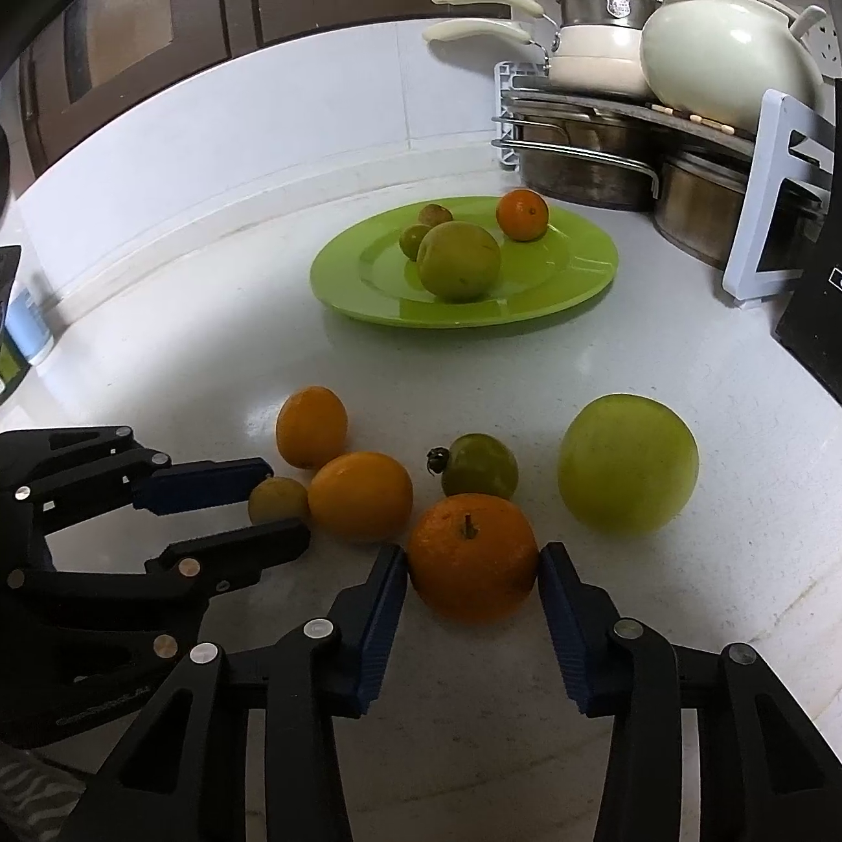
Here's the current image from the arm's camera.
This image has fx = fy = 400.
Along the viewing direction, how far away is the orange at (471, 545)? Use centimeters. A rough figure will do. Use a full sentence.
In this image, the depth of the orange at (471, 545) is roughly 10 cm.
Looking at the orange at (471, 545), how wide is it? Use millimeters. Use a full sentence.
The real width of the orange at (471, 545) is roughly 37 mm.
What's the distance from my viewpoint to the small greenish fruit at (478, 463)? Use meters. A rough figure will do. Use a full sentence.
The camera is separated from the small greenish fruit at (478, 463) by 0.14 m.
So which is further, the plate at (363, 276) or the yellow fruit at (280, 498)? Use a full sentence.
Measured from the camera, the farther of the plate at (363, 276) and the yellow fruit at (280, 498) is the plate.
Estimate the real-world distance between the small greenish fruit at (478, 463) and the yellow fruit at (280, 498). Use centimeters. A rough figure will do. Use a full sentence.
The 3D distance between the small greenish fruit at (478, 463) and the yellow fruit at (280, 498) comes to 7 cm.
